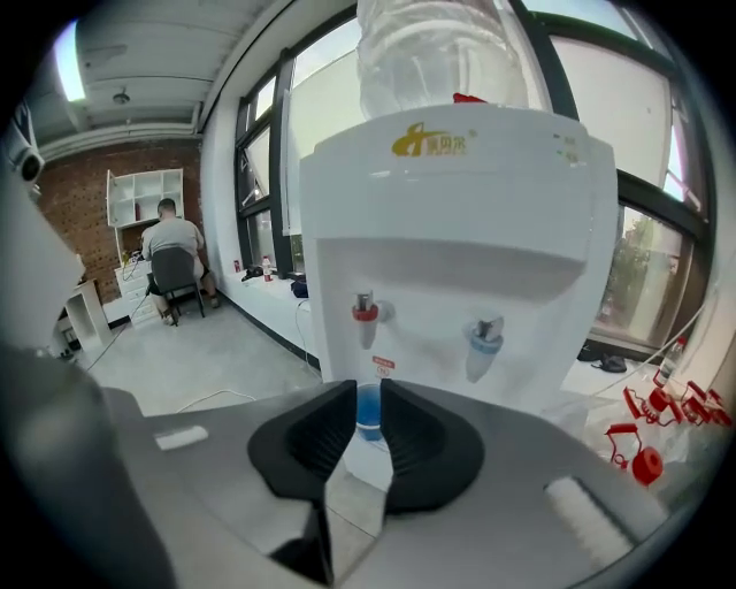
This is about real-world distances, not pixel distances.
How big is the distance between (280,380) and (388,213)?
106.2 centimetres

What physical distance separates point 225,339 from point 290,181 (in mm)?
1378

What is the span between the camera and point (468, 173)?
3.60 inches

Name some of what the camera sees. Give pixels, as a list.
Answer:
- person [173, 234]
- cup [368, 418]

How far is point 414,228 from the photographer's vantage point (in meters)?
0.124

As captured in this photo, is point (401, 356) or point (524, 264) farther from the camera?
point (401, 356)

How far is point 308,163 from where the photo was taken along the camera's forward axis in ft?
0.501

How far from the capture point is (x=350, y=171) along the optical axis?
133 millimetres

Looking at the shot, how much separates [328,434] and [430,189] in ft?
0.538

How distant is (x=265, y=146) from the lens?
1225 mm

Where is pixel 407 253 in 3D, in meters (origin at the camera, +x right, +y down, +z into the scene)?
(0.040, -0.040, 0.166)

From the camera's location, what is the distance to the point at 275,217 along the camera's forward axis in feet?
3.987

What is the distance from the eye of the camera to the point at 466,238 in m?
0.108

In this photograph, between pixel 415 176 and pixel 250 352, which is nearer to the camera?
pixel 415 176

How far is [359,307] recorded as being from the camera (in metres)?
0.158

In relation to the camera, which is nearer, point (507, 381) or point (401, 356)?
point (507, 381)

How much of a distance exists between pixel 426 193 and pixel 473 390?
0.693 feet

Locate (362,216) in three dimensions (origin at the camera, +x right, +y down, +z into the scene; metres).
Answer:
(-0.003, -0.067, 0.142)
